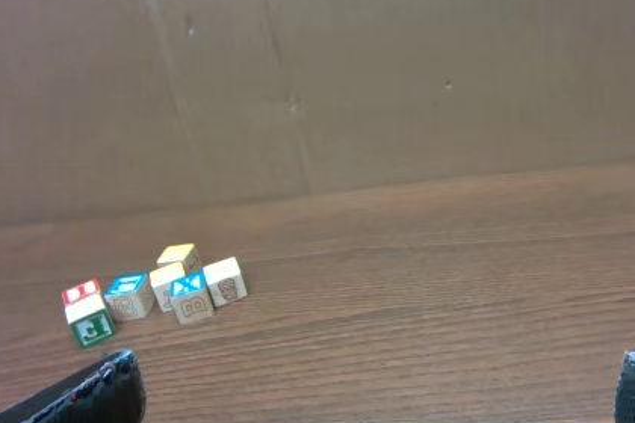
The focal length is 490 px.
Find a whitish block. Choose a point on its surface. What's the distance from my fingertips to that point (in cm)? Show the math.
Where the fingertips would meet: pixel (375, 378), depth ≈ 9.5 cm
Whitish block: pixel (130, 298), depth ≈ 44.1 cm
Forward = object depth - fingertip depth = 44.1 - 9.5 = 34.6 cm
Right of the fingertips ≈ -22.2 cm
Down from the fingertips ≈ 5.5 cm
Straight-line distance = √(forward² + right² + down²) = √(34.6² + (-22.2)² + 5.5²) = 41.5 cm
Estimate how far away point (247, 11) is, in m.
0.559
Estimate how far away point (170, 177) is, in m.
0.663
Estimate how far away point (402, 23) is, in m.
0.551
